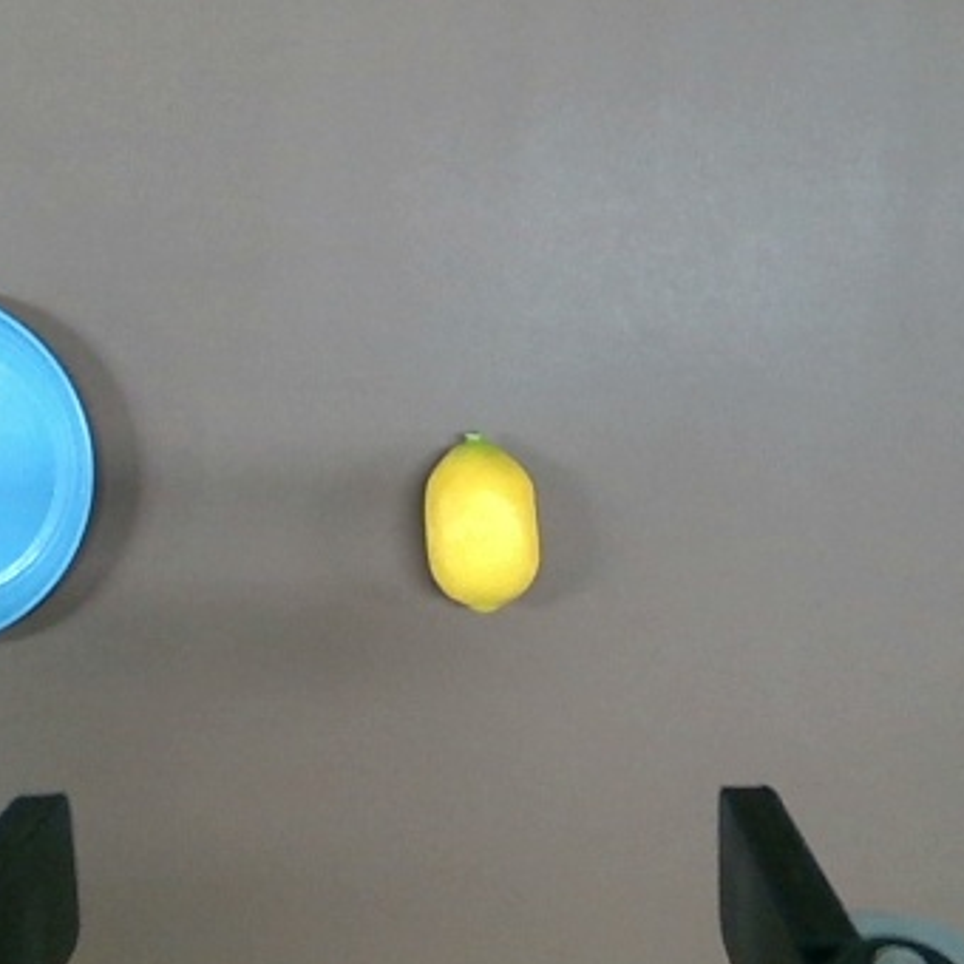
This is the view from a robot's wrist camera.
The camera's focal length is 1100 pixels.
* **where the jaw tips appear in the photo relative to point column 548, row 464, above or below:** below
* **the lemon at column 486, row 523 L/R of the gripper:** right
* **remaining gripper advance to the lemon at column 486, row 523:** 14.8 inches
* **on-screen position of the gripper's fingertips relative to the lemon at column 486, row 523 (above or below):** below
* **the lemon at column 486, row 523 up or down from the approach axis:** down
